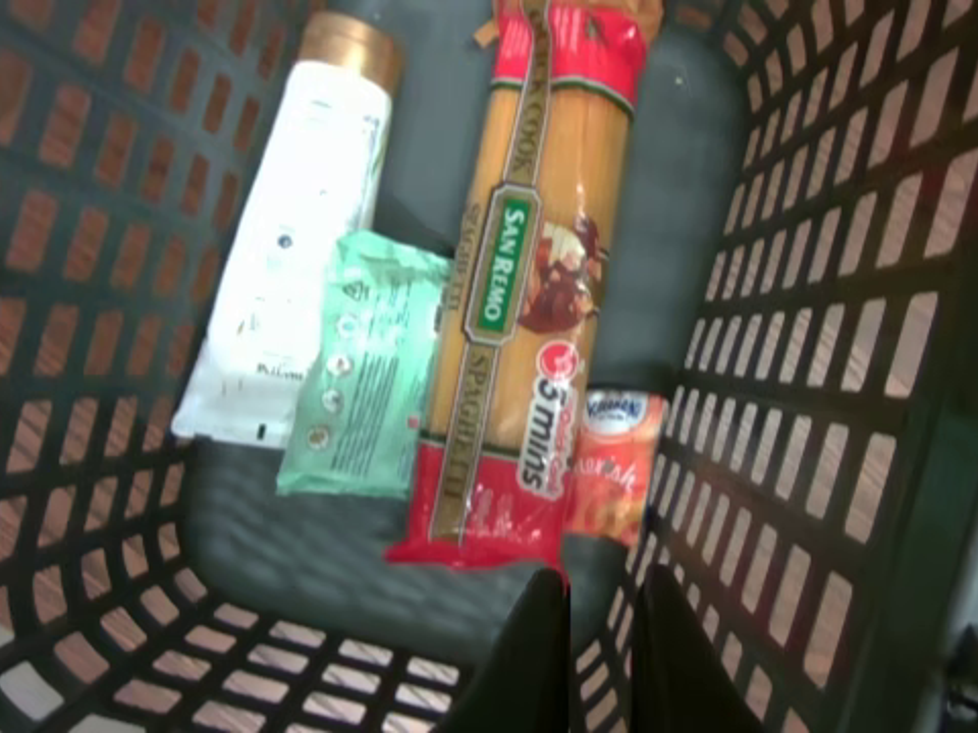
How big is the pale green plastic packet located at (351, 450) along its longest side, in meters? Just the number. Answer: 0.125
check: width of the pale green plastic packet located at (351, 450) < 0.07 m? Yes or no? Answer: yes
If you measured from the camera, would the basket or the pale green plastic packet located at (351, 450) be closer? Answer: basket
